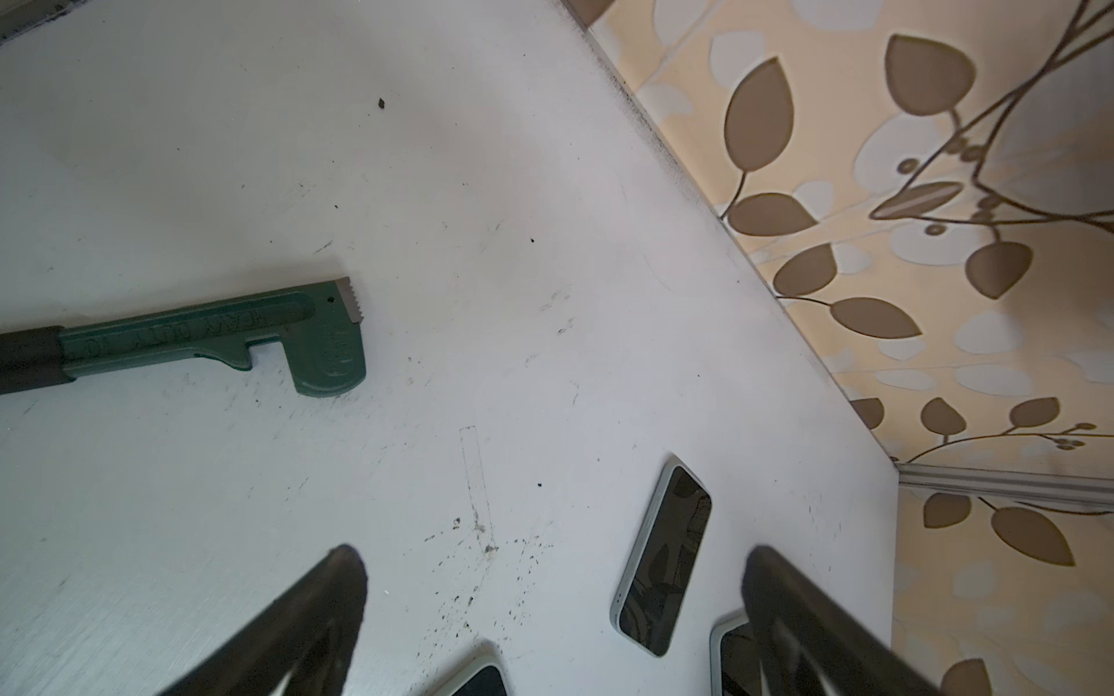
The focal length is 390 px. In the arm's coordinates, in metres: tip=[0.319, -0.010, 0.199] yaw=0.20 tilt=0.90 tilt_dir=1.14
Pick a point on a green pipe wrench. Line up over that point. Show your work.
Green pipe wrench: pixel (241, 344)
Going straight down, the gripper lands at: (372, 493)
Error right in the image ≈ -0.072 m
Error up in the image ≈ 0.076 m
Image right, in the arm's axes = (cos(yaw), sin(yaw)) = (cos(0.20), sin(0.20)) = (0.980, 0.199)
Image up, in the arm's axes = (-sin(yaw), cos(yaw)) = (-0.199, 0.980)
Move = error right × image right + error up × image up = -0.072 × (0.980, 0.199) + 0.076 × (-0.199, 0.980) = (-0.086, 0.060) m
New position = tip + move = (0.319, -0.010) + (-0.086, 0.060) = (0.233, 0.050) m
Length of the move = √((-0.086)² + 0.060²) = 0.105 m
Lined up before the move (within 0.02 m)? 0.105 ≥ 0.02, so no
